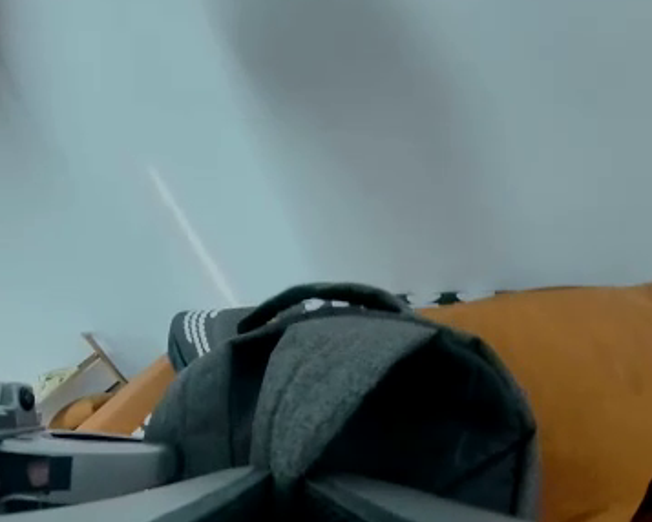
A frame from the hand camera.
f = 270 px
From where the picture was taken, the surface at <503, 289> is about 316 mm away.
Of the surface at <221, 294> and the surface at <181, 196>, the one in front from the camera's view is the surface at <181, 196>.
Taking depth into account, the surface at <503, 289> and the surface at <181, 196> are 628 mm apart.
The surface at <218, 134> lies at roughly 444 mm from the camera.
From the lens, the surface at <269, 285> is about 570 mm away.
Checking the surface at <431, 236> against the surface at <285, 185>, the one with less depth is the surface at <431, 236>.
